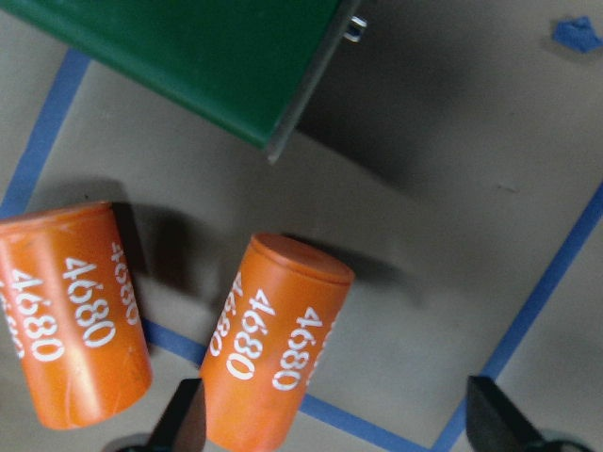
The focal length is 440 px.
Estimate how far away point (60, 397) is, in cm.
16.3
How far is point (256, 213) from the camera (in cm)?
19.9
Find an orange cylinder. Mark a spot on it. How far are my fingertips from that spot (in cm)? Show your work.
Where the fingertips would meet: at (337, 384), depth ≈ 16.0 cm
Orange cylinder: at (68, 300), depth ≈ 15.6 cm
Forward = object depth - fingertip depth = 15.6 - 16.0 = -0.4 cm
Right of the fingertips ≈ -9.7 cm
Down from the fingertips ≈ -3.1 cm
Total distance = √(forward² + right² + down²) = √((-0.4)² + (-9.7)² + (-3.1)²) = 10.2 cm
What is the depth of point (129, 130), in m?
0.189
